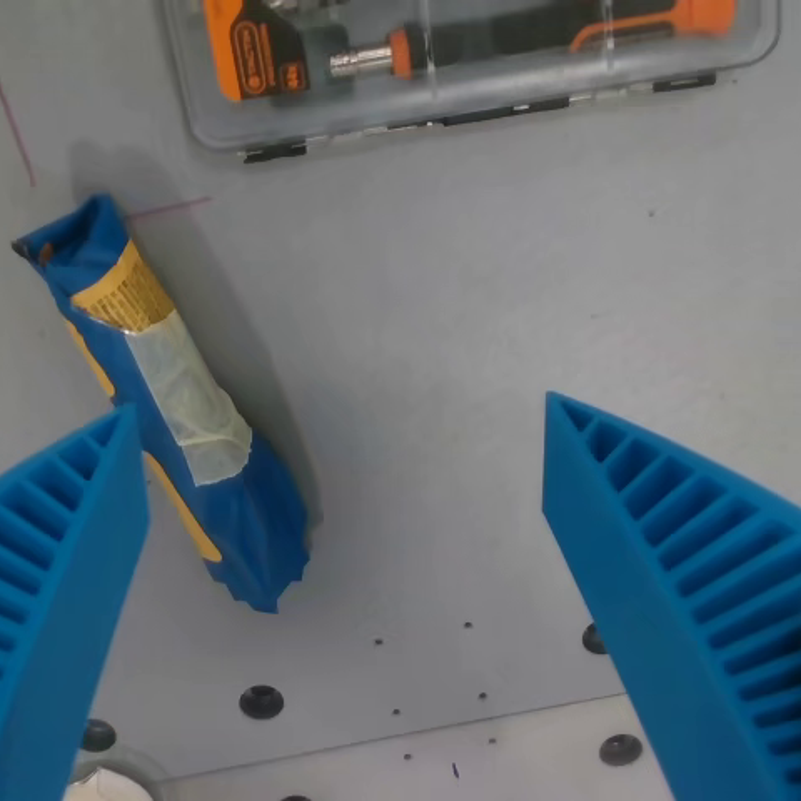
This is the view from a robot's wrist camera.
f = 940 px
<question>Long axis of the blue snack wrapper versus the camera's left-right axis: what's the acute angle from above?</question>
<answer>roughly 69 deg</answer>
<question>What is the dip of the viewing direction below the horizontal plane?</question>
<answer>roughly 66 deg</answer>
